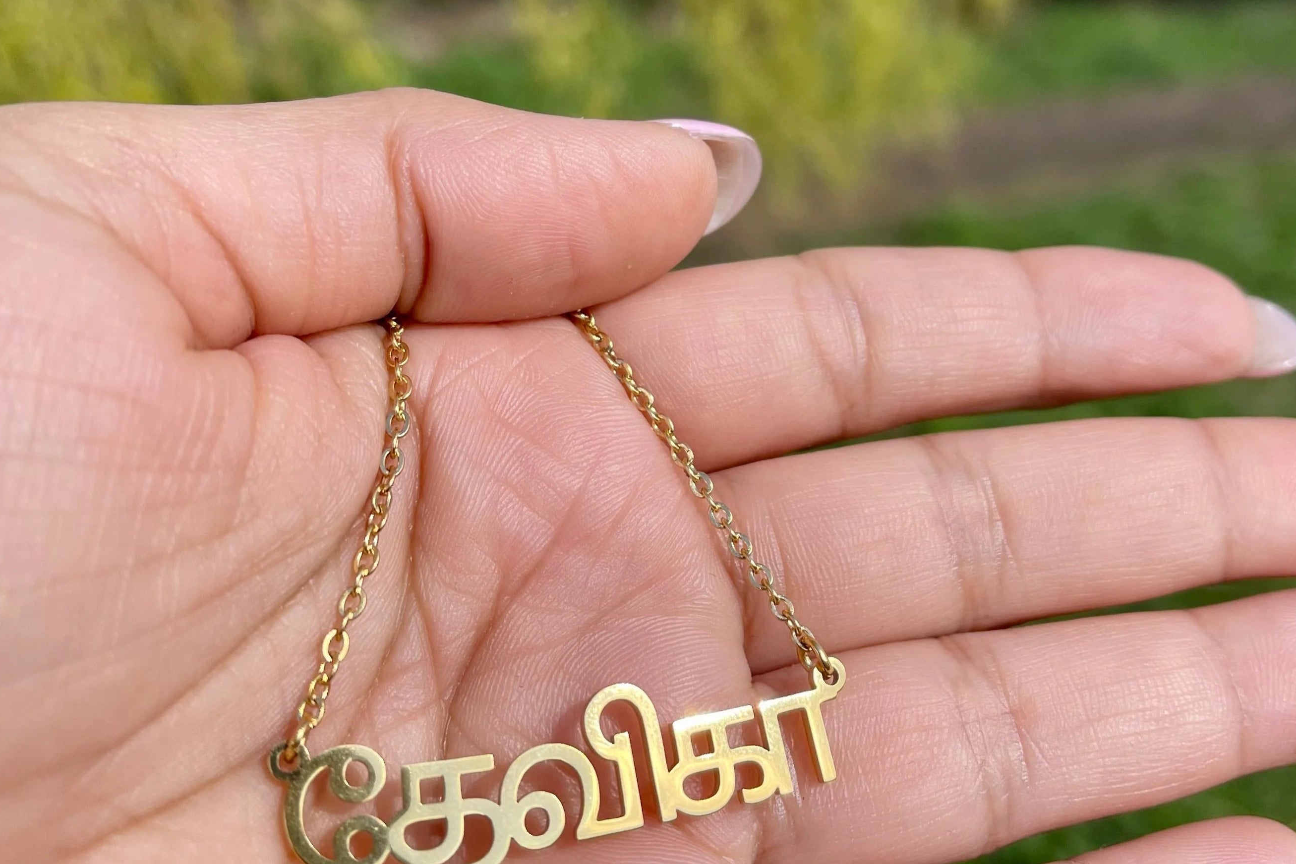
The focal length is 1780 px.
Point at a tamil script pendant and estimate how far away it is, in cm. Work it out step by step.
Pixel: (519, 806)
Edges: (287, 837), (823, 735)
Size in pixels = √((823 - 287)² + (837 - 735)²) = 546 px
Actual size ≈ 4.6 cm
Depth = focal length × actual size / size in pixels = 1780 × 4.6 / 546 = 15.0 cm
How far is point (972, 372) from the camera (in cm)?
17.8
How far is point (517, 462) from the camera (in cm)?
16.0
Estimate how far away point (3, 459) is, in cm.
13.4
